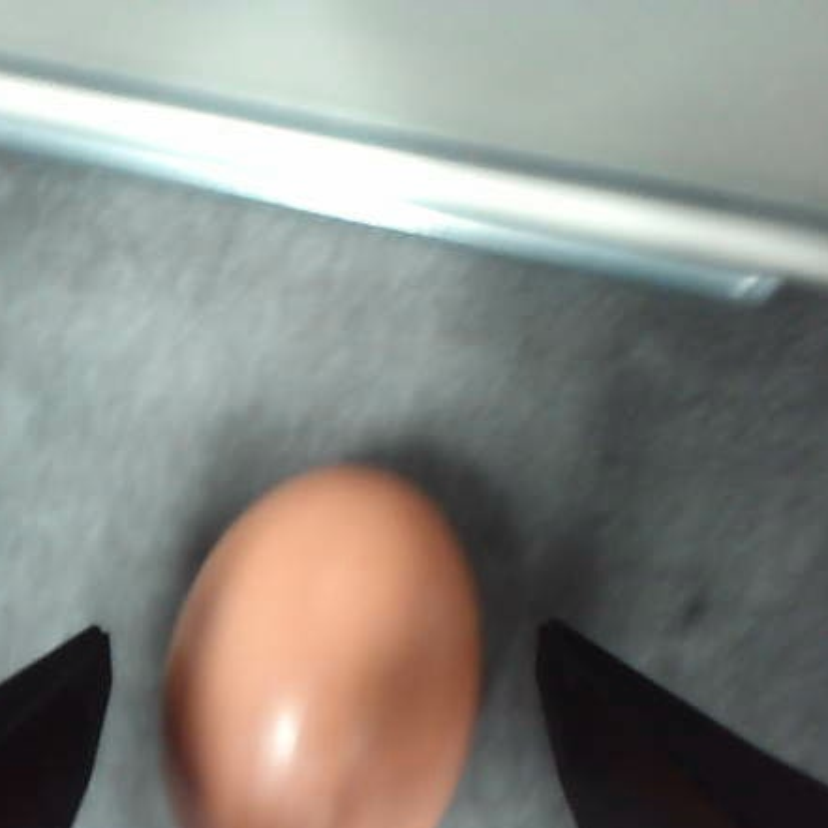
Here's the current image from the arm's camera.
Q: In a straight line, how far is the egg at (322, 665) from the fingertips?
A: 17 millimeters
